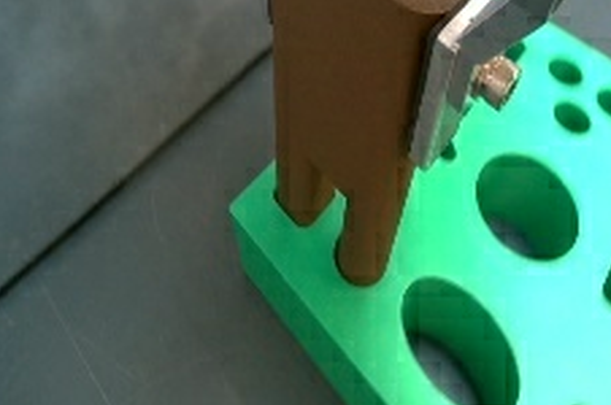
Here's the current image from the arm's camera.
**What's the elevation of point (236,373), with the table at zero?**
0 millimetres.

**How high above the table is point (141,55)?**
39 millimetres.

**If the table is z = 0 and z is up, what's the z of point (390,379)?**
51 millimetres.

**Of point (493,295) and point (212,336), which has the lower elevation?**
Point (212,336).

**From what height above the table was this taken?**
240 millimetres.

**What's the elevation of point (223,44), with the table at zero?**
16 millimetres.

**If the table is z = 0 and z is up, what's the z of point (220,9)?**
32 millimetres.

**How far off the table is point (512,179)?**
35 millimetres.

